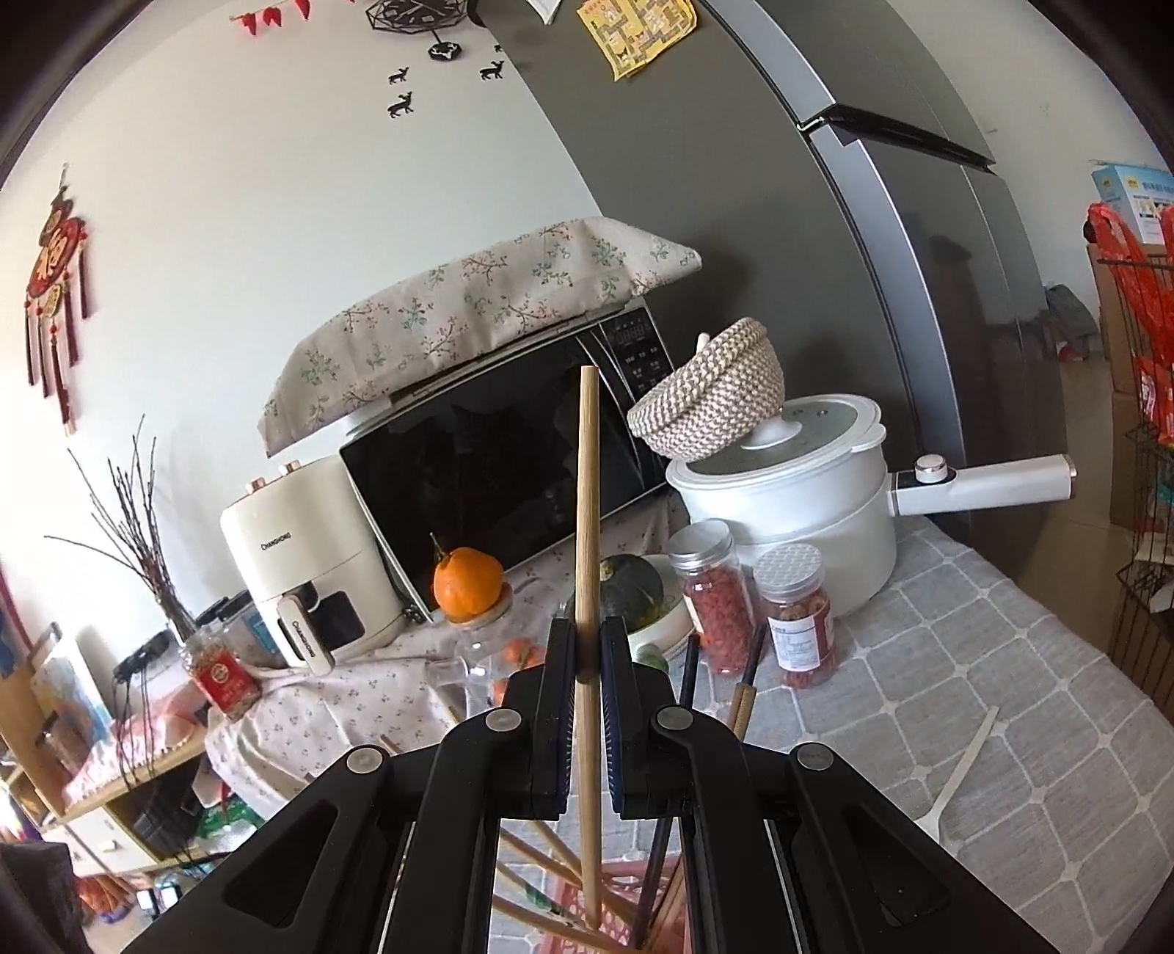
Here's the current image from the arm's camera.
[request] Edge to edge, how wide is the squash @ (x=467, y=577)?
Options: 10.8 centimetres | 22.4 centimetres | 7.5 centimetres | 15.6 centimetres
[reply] 7.5 centimetres
